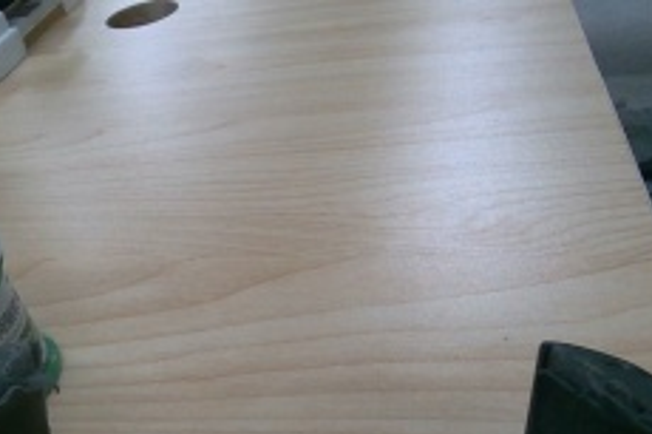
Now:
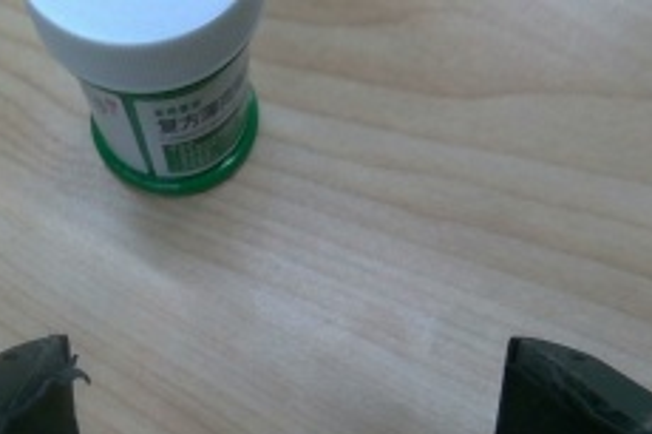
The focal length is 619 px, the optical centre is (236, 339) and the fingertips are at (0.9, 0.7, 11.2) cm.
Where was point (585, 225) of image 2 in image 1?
[328, 345]
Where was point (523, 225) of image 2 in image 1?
[279, 361]
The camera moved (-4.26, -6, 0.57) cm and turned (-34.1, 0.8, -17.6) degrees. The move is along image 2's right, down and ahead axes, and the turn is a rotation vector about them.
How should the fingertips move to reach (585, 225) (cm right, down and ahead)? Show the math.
In image 1: (328, 345)
Lens distortion: small
With the camera's turn undone = (328, 345) rotated by (34.1, -0.8, 17.6) degrees = (392, -28)
Shift in y = -28 - 225 = -253 px
Pixels from centre = -28 - 339 = -367 px
Depth = (focal length * move down - pixels from centre * move ahead) / shift = (619 * (-6) - (-367) * 0.57) / (-253) = (-3714 - (-209.19)) / (-253) = -3504.81 / (-253) = 13.9 cm
Right of the camera = (x - centre x) * depth / focal length = (585 - 236) * 13.9 / 619 = 7.8 cm
Down from the camera = (y - centre y) * depth / focal length = (225 - 339) * 13.9 / 619 = -2.6 cm
Offset = (right, down, depth) - fingertips = (7.8, -2.6, 13.9) - (0.9, 0.7, 11.2) = (6.9, -3.3, 2.7) cm
Would the fingertips close on that exact spot? no
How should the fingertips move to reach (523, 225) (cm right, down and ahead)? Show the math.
In image 1: (279, 361)
Lens distortion: small
With the camera's turn undone = (279, 361) rotated by (34.1, -0.8, 17.6) degrees = (331, -27)
Shift in y = -27 - 225 = -252 px
Pixels from centre = -27 - 339 = -366 px
Depth = (focal length * move down - pixels from centre * move ahead) / shift = (619 * (-6) - (-366) * 0.57) / (-252) = (-3714 - (-208.62)) / (-252) = -3505.38 / (-252) = 13.9 cm
Right of the camera = (x - centre x) * depth / focal length = (523 - 236) * 13.9 / 619 = 6.4 cm
Down from the camera = (y - centre y) * depth / focal length = (225 - 339) * 13.9 / 619 = -2.6 cm
Offset = (right, down, depth) - fingertips = (6.4, -2.6, 13.9) - (0.9, 0.7, 11.2) = (5.5, -3.3, 2.7) cm
Would the fingertips close on that exact spot? no
